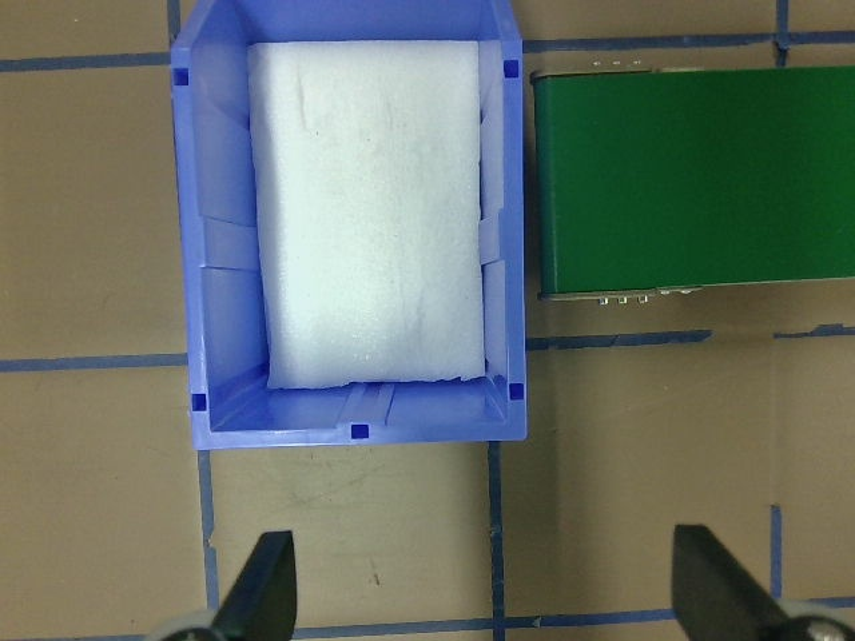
Align with the blue bin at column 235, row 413: left or right?
Answer: Left
How far left or right should I steer the arm to line up with the white foam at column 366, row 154?
Answer: Left by 6.3 centimeters
how far away is the blue bin from the camera in this shot
Answer: Approx. 40.7 centimeters
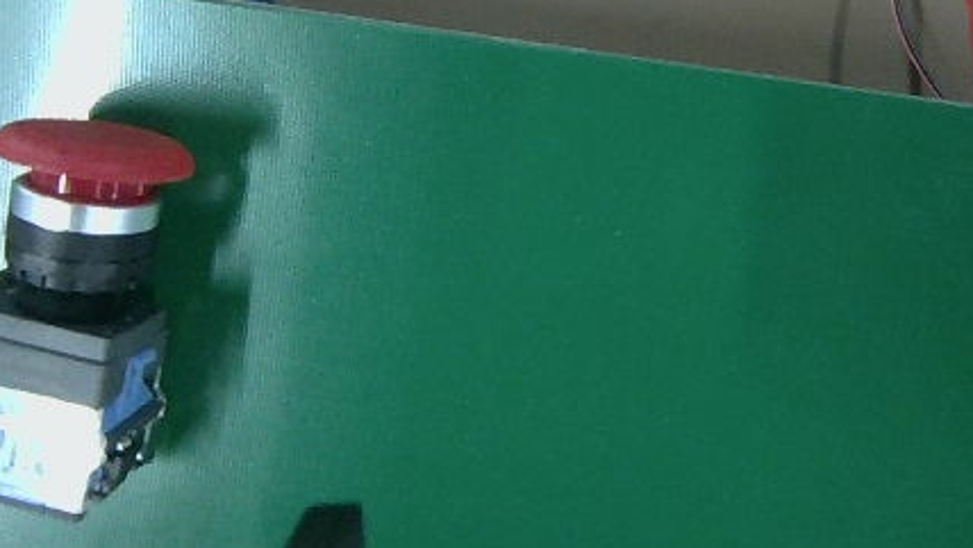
Align with the red-capped button: left or right?
Answer: Left
how far away is the red-capped button from the camera in this shot
Answer: Approx. 21.4 centimeters
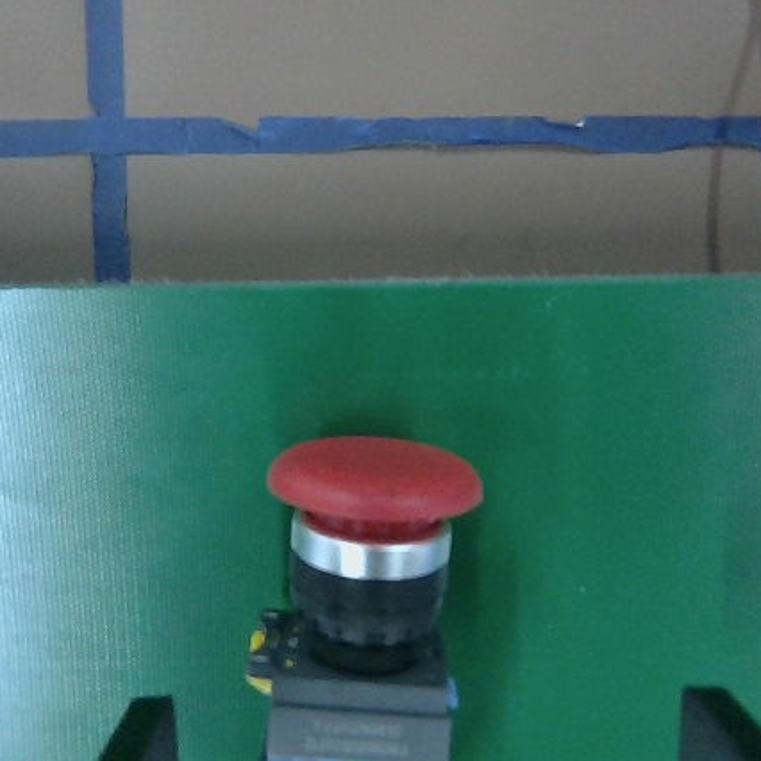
Align with the red-capped button: left or right?
Answer: Left
how far away is the red-capped button from the camera in this shot
Answer: Approx. 14.9 centimeters
